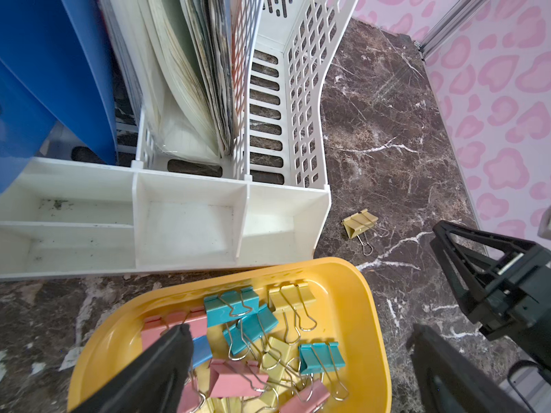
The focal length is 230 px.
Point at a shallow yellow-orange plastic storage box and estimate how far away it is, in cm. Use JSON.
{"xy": [343, 311], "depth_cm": 28.0}
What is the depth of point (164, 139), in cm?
23.5
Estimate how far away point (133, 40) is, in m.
0.130
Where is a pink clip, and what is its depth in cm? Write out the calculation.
Location: (238, 383)
Edge pixels: (210, 378), (267, 379)
Span in pixels = √((267 - 210)² + (379 - 378)²) = 57 px
True span ≈ 5.1 cm
Depth = focal length × true span / span in pixels = 230 × 5.1 / 57 = 20.6 cm
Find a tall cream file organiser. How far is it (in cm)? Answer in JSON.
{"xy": [226, 227], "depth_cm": 24.1}
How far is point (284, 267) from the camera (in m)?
0.215
